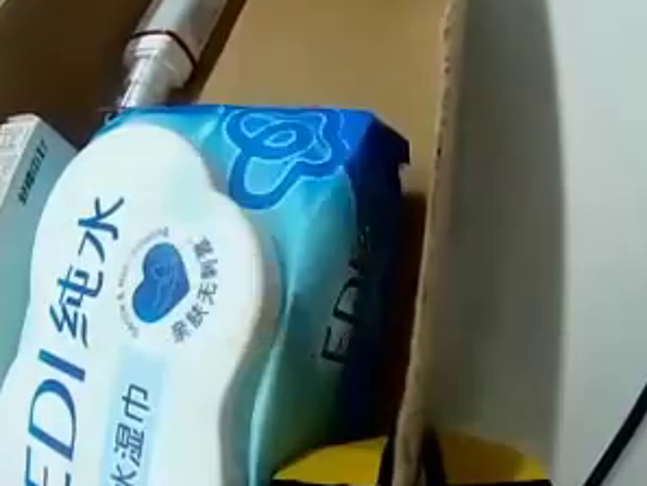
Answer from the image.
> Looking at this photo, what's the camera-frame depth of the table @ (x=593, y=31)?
14.8 centimeters
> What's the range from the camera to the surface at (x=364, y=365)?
10.9 centimeters
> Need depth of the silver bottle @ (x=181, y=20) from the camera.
17.6 centimeters
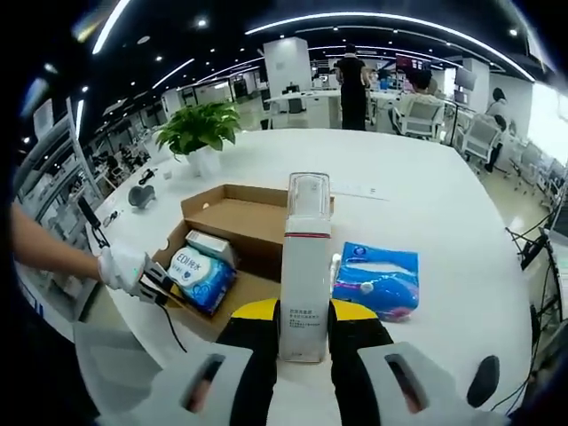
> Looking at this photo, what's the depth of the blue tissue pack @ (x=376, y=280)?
23.6 centimeters
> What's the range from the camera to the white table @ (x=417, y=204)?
42.9 centimeters
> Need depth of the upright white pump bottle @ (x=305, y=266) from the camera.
10.1 centimeters
